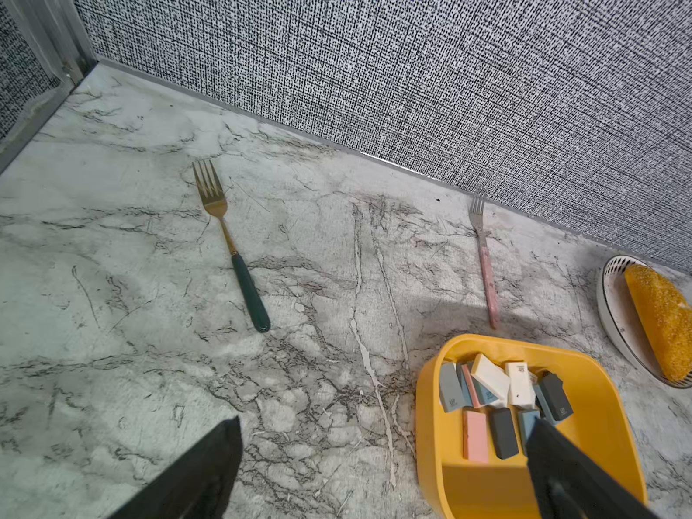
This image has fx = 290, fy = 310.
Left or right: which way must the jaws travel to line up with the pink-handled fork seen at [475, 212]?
right
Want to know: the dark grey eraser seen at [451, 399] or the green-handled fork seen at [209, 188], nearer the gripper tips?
the dark grey eraser
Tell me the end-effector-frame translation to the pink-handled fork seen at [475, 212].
0.154 meters right, 0.050 meters down, 0.387 meters forward
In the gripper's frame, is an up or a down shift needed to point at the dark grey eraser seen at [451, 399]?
down
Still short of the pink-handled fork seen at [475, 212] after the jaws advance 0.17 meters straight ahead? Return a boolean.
true
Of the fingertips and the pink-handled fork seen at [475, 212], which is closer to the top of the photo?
the pink-handled fork seen at [475, 212]
